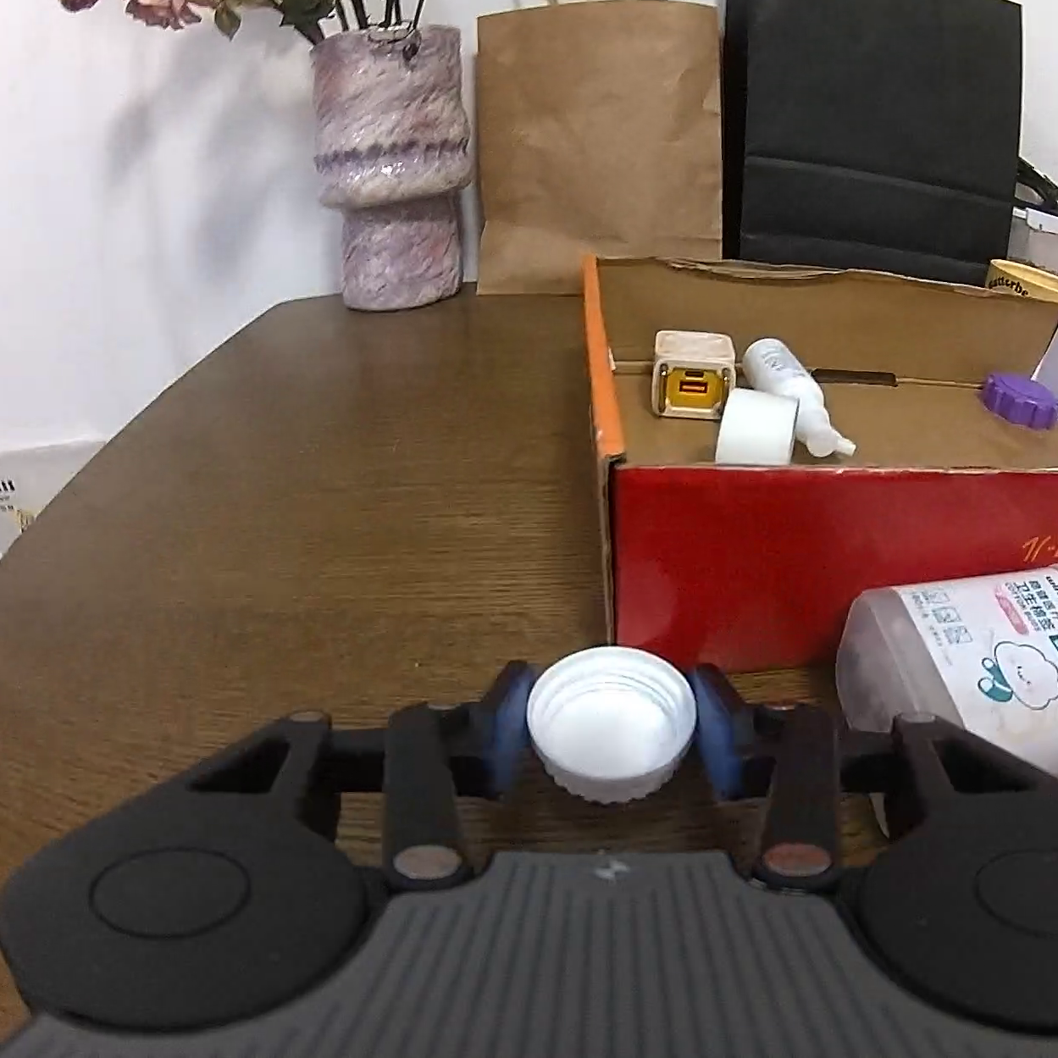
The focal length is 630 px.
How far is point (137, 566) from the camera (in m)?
0.211
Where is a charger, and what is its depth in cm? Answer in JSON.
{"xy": [694, 373], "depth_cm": 29.6}
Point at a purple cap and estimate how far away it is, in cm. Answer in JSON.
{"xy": [1021, 398], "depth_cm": 32.2}
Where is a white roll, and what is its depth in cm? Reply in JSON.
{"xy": [756, 428], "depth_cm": 21.8}
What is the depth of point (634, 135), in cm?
44.2
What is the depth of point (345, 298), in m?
0.490
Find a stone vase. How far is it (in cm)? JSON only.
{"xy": [389, 168], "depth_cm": 40.2}
